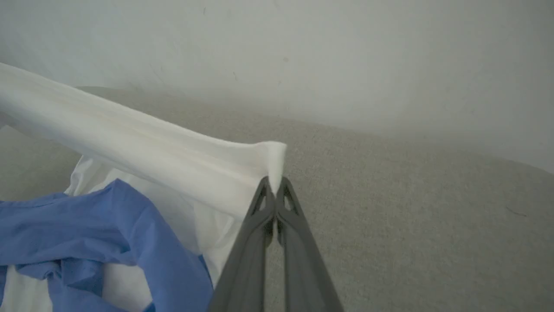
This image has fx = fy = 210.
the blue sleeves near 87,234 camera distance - 0.23 m
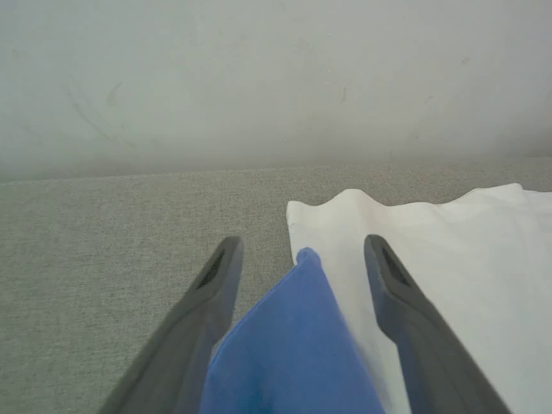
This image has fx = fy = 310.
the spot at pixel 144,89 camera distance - 0.32 m
